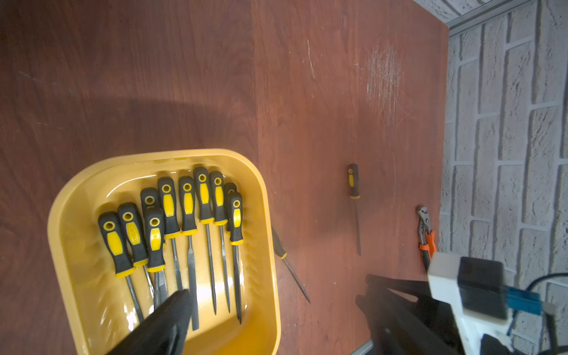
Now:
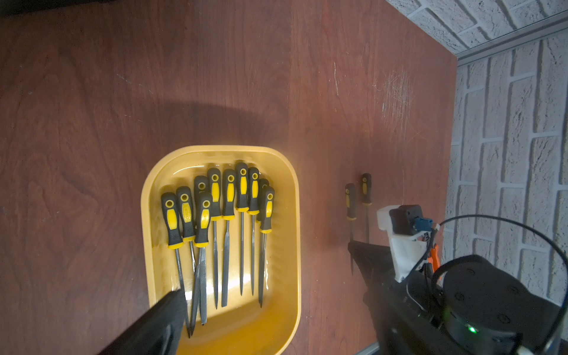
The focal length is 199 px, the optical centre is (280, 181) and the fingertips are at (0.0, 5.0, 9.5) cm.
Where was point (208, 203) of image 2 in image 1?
[156, 220]
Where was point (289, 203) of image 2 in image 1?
[259, 209]
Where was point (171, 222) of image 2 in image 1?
[114, 246]
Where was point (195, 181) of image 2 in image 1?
[142, 195]
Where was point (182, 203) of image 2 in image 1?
[126, 223]
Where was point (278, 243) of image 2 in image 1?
[252, 254]
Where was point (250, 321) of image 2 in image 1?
[228, 340]
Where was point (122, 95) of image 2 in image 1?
[31, 99]
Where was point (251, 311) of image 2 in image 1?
[229, 329]
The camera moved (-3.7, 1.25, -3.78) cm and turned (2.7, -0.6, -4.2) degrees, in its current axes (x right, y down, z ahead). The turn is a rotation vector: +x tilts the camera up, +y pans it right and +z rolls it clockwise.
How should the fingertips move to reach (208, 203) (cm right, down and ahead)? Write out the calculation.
Same point in image 1: (156, 220)
Lens distortion: small
Corrected for the turn = (156, 220) rotated by (-2.7, 0.6, 4.2) degrees = (155, 220)
Shift in x = 155 - 208 = -53 px
Pixels from centre = 155 - 280 = -125 px
Depth = (focal length * move right - pixels from centre * move ahead) / shift = (199 * (-3.7) - (-125) * (-3.78)) / (-53) = (-736.3 - 472.5) / (-53) = -1208.8 / (-53) = 22.8 cm
Right of the camera: about -8.3 cm
Down from the camera: about 2.3 cm
From the fingertips = (right, down, depth) - fingertips = (-8.3, 2.3, 22.8) - (0.0, 5.0, 9.5) = (-8.3, -2.7, 13.3) cm
Would the fingertips close on that exact spot? no
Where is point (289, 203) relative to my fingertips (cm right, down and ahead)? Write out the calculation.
Same point in image 1: (259, 209)
Lens distortion: small
Corrected for the turn = (259, 209) rotated by (-2.7, 0.6, 4.2) degrees = (259, 217)
Shift in x = 259 - 289 = -30 px
Pixels from centre = 259 - 280 = -21 px
Depth = (focal length * move right - pixels from centre * move ahead) / shift = (199 * (-3.7) - (-21) * (-3.78)) / (-30) = (-736.3 - 79.38) / (-30) = -815.68 / (-30) = 27.2 cm
Right of the camera: about 1.3 cm
Down from the camera: about 2.8 cm
From the fingertips = (right, down, depth) - fingertips = (1.3, 2.8, 27.2) - (0.0, 5.0, 9.5) = (1.3, -2.2, 17.7) cm
Would the fingertips close on that exact spot? no
